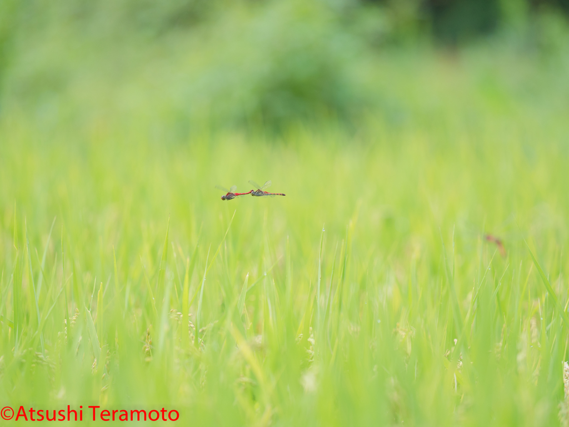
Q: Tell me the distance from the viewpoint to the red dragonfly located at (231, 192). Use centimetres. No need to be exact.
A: 68 cm.
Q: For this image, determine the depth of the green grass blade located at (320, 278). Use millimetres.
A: 671 mm.
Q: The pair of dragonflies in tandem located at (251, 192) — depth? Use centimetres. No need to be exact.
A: 69 cm.
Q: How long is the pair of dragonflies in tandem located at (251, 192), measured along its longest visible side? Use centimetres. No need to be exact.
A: 7 cm.
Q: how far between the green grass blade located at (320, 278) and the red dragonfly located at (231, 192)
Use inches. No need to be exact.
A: 5 in.
